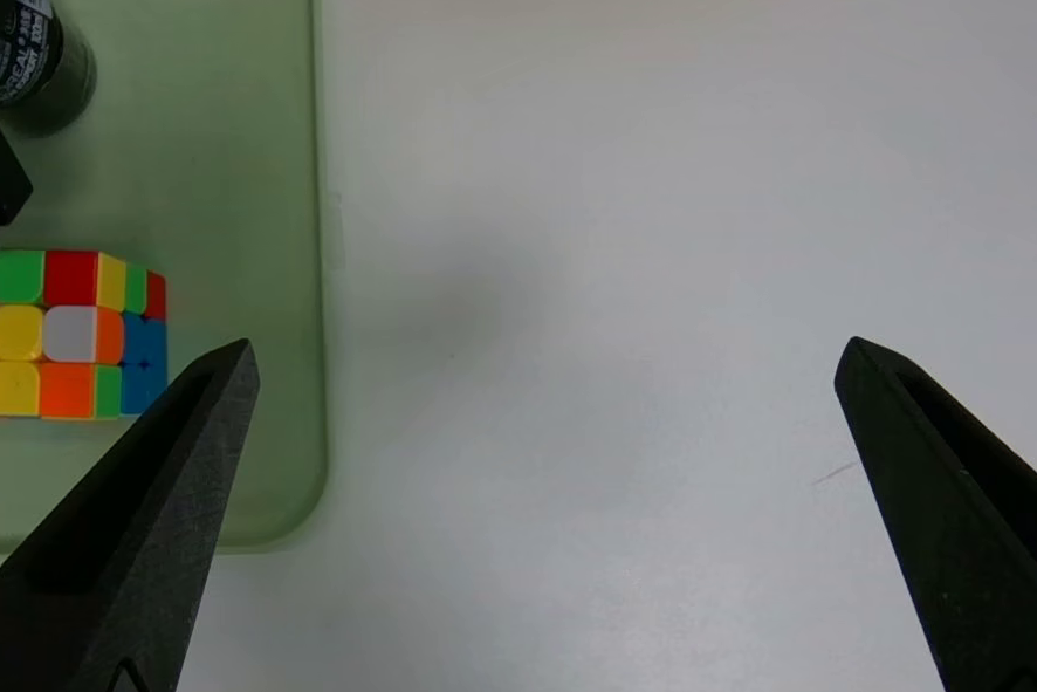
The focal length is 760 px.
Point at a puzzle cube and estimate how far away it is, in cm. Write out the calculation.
Position in the image: (48, 316)
Endpoints: (47, 417), (54, 251)
Size in pixels = √((54 - 47)² + (417 - 251)²) = 166 px
Real size ≈ 5.5 cm
Distance from the camera = focal length × real size / size in pixels = 760 × 5.5 / 166 = 25.2 cm
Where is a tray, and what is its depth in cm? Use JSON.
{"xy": [173, 182], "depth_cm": 30.6}
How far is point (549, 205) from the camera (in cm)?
30.7
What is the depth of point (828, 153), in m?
0.308
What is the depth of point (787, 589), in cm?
30.0
